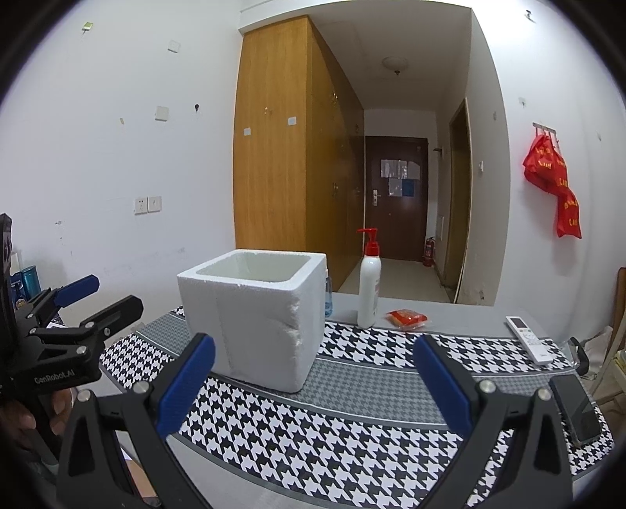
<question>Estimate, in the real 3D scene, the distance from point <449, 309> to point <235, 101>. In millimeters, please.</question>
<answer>1921 mm.</answer>
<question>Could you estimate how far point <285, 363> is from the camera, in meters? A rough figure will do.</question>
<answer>0.29 m.</answer>
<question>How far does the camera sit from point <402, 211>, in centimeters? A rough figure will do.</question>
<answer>363 cm.</answer>
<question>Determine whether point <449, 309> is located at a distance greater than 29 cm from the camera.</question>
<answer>Yes.</answer>
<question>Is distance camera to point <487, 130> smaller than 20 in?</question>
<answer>No.</answer>
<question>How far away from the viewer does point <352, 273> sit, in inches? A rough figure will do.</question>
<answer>127 in.</answer>
